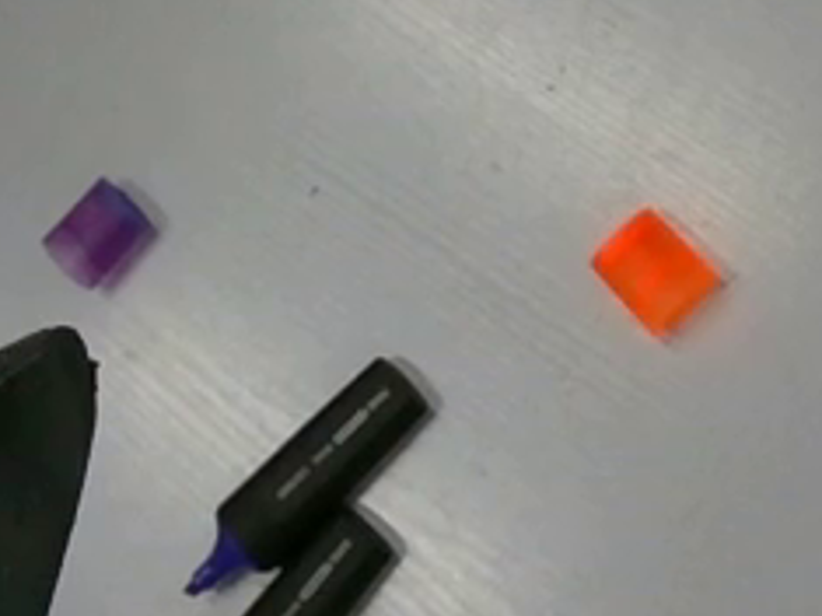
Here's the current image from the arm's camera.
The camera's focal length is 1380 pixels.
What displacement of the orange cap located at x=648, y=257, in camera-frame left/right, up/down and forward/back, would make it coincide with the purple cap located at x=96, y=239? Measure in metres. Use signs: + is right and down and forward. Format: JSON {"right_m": -0.185, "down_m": -0.003, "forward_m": 0.056}
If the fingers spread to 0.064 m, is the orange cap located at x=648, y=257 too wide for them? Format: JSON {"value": false}
